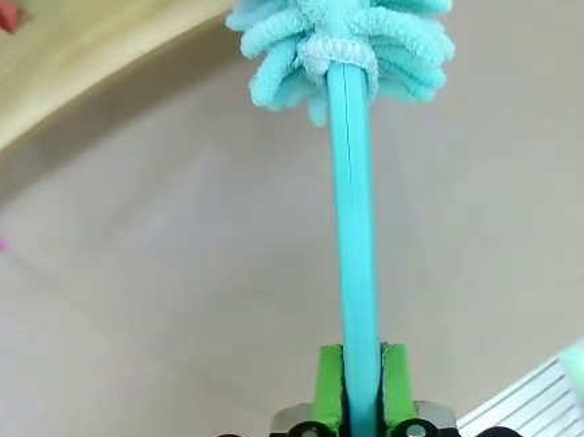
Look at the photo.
Please report how much more distance separates the camera from point (544, 207) than from the shelf board near (58, 31). (in centimetres)
=> 19.6cm.
Does point (269, 179) lie beyond 20cm of the camera?
=> Yes.
How far from the camera would you say the duster handle near (355, 252) is, in centimetres?
=> 11.6cm.
Under 90cm from the camera, point (97, 387)?
=> Yes.
how far away is the duster handle near (355, 252) from the shelf board near (58, 31)
(in centimetres)
=> 24.1cm.
For this image, determine the depth of point (182, 7). (in centimetres)
=> 26.0cm.
